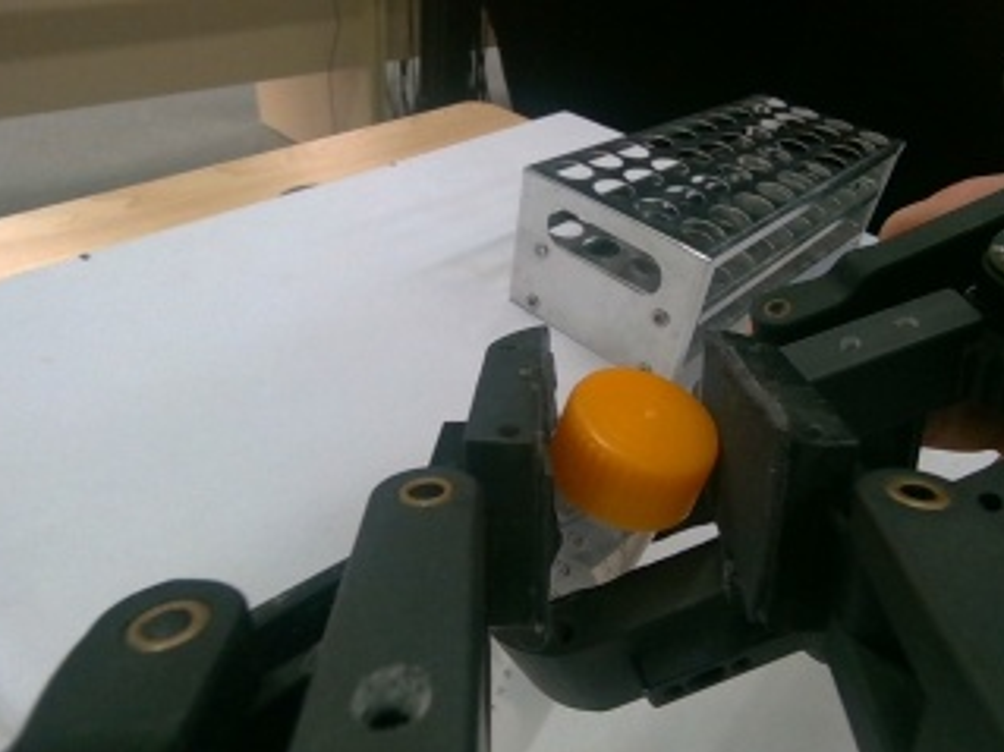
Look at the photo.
Please state which is smaller in reality, the metal perforated rack at x=681, y=215 or the orange cap at x=634, y=451.
Answer:
the orange cap
which way does the orange cap at x=634, y=451 move in the image to get to the metal perforated rack at x=681, y=215, up or down?
Answer:
up
Judging by depth from the camera, is the metal perforated rack at x=681, y=215 closer or farther than the orange cap at x=634, y=451?
Answer:
farther
